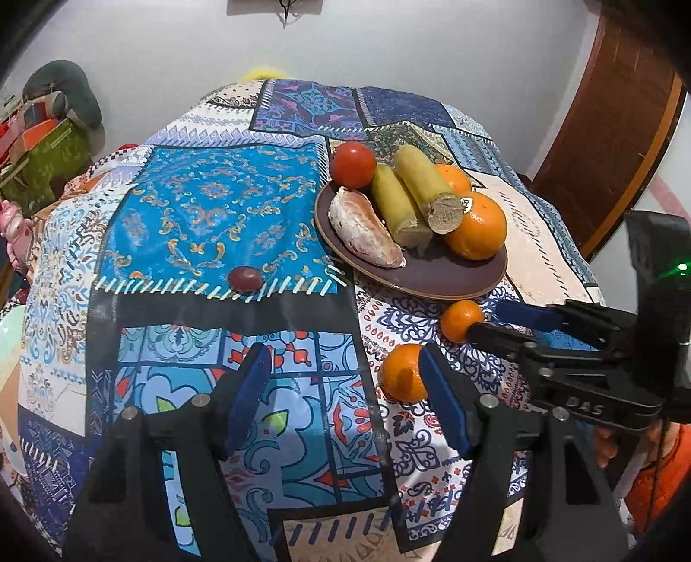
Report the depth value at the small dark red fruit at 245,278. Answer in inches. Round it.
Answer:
It's roughly 7 in from the lens.
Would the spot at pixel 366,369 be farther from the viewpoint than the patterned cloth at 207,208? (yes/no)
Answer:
no
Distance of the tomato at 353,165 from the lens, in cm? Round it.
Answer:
About 24 cm from the camera.
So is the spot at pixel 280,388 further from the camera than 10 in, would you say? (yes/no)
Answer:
no
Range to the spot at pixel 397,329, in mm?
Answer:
I'd estimate 189 mm.
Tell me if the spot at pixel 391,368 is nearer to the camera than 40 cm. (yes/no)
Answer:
yes
